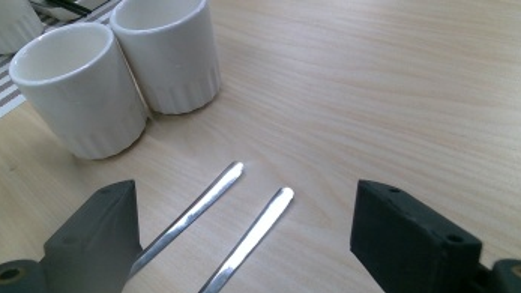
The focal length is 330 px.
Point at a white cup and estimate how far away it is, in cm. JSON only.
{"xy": [71, 75], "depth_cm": 17.2}
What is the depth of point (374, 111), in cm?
21.0
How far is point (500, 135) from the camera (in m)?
0.183
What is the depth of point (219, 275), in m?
0.162
